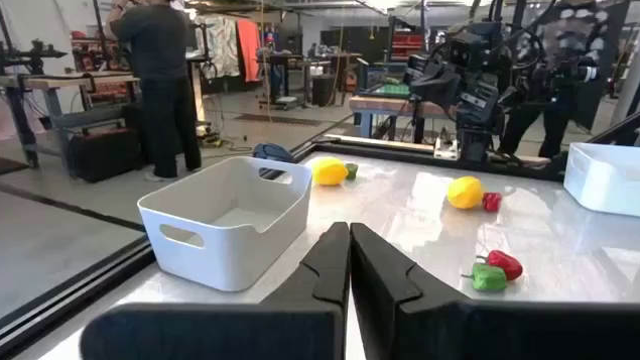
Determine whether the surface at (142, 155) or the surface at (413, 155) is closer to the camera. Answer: surface at (413, 155)
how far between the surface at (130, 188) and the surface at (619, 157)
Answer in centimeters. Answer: 298
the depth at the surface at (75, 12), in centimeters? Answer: 349
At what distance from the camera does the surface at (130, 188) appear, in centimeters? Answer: 268
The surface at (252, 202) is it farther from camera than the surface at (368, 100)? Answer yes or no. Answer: No
